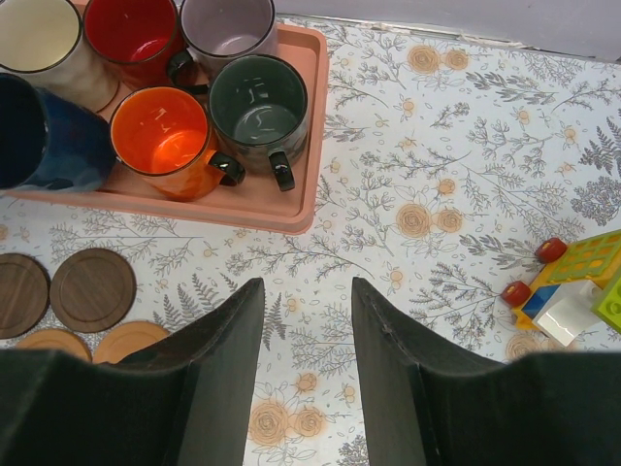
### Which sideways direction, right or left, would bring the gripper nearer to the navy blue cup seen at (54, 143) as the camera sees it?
left

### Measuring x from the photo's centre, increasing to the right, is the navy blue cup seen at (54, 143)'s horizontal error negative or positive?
negative

